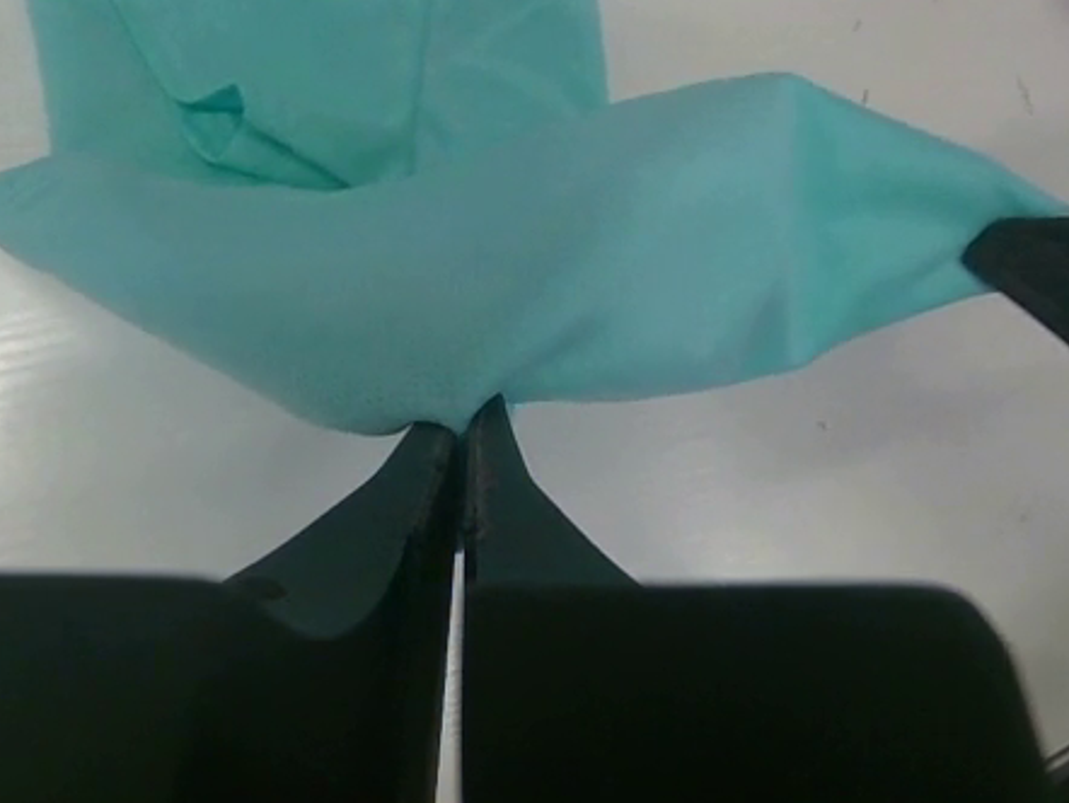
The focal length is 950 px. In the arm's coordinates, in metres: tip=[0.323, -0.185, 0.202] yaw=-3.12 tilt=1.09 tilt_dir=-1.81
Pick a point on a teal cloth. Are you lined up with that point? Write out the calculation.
Teal cloth: pixel (344, 165)
Spot straight below the gripper: (237, 424)
Gap right in the image ≈ 0.031 m
Gap up in the image ≈ 0.090 m
Image right, in the arm's axes = (cos(yaw), sin(yaw)) = (cos(-3.12), sin(-3.12)) = (-1.000, -0.022)
Image up, in the arm's axes = (-sin(yaw), cos(yaw)) = (0.022, -1.000)
Move = gap right × image right + gap up × image up = 0.031 × (-1.000, -0.022) + 0.090 × (0.022, -1.000) = (-0.029, -0.091) m
Goal = tip + move = (0.323, -0.185) + (-0.029, -0.091) = (0.294, -0.276) m
Distance to move = √((-0.029)² + (-0.091)²) = 0.096 m
Lined up (within 0.02 m)? 0.096 ≥ 0.02, so no
